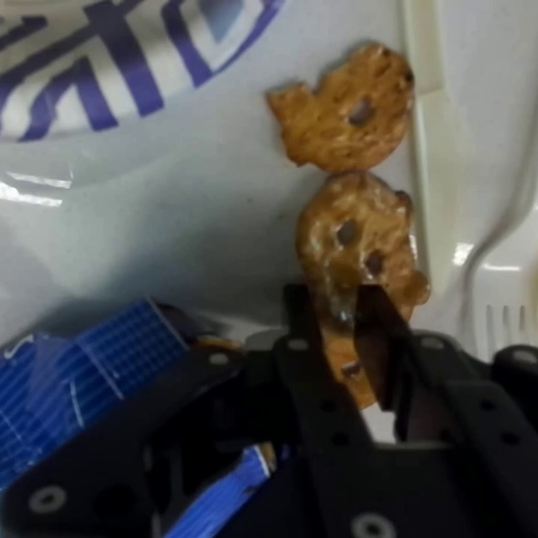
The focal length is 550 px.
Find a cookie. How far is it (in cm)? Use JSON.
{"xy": [345, 122], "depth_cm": 16.0}
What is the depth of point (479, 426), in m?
0.094
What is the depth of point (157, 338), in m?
0.126
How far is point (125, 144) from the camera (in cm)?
15.5
